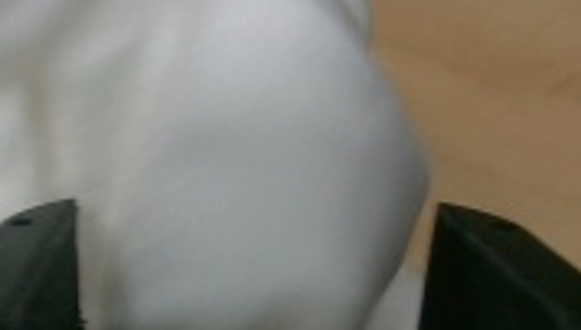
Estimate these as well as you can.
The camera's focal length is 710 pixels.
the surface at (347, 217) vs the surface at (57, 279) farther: surface at (347, 217)
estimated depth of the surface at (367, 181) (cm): 11.1
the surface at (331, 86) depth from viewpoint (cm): 10.8
